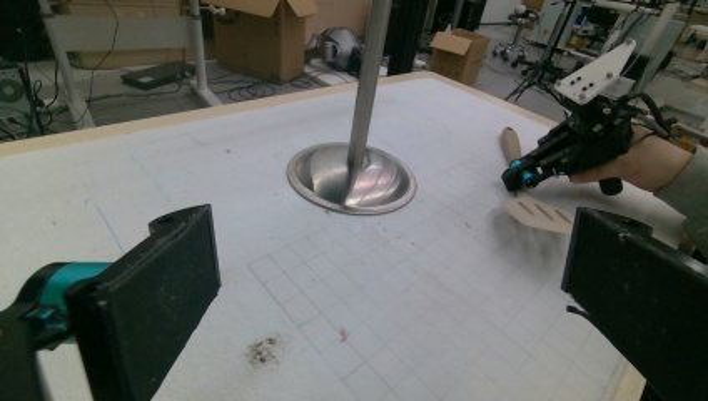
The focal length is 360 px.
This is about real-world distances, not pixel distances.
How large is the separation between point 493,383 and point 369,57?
0.287m

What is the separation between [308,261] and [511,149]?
360 millimetres

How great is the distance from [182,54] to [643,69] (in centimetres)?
353.3

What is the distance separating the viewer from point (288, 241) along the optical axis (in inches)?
12.68

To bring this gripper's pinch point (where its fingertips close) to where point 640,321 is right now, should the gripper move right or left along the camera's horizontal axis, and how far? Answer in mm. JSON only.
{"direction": "right", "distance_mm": 47}

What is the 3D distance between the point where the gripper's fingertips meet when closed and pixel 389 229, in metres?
0.244

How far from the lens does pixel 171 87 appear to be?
2.060 m

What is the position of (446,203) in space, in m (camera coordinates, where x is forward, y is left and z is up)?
(0.405, -0.103, -0.003)

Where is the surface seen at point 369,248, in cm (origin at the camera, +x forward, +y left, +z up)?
(33.0, -1.4, -4.3)

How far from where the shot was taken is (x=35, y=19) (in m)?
1.741

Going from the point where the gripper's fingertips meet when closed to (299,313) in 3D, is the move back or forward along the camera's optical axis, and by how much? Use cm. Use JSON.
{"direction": "forward", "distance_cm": 15.1}

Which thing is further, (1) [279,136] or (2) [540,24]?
(2) [540,24]

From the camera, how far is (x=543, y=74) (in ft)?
9.854

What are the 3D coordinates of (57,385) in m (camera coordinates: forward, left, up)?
(0.204, 0.168, -0.105)

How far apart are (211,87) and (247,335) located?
2.170m

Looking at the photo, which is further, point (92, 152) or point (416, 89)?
point (416, 89)

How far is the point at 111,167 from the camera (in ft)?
1.220

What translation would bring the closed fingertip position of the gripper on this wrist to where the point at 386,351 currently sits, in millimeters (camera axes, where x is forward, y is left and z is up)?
(136, -13, -97)

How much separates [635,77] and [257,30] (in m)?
3.056

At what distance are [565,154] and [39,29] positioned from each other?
2.425 metres

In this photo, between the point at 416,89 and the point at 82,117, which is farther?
the point at 82,117

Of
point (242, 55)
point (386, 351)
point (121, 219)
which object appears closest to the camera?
point (386, 351)

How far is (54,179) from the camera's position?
1.133 ft

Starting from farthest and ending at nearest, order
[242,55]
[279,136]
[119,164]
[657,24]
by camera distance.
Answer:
[657,24], [242,55], [279,136], [119,164]

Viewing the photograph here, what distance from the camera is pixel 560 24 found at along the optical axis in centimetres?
297.0

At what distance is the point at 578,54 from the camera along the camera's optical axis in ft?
10.549

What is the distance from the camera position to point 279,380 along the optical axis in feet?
0.733
